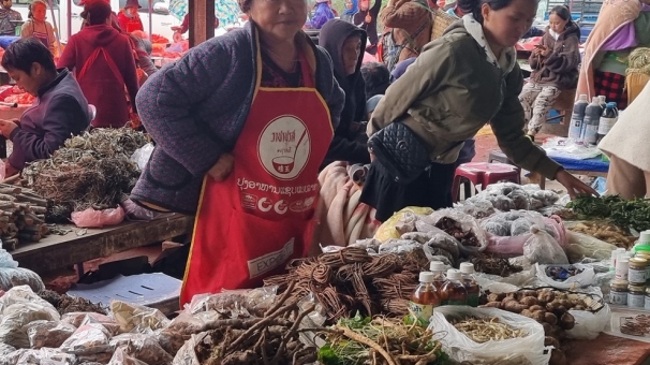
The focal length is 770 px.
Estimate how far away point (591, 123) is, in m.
5.863
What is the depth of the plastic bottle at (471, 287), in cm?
239.6
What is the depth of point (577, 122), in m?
6.141
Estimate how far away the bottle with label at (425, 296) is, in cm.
234.4
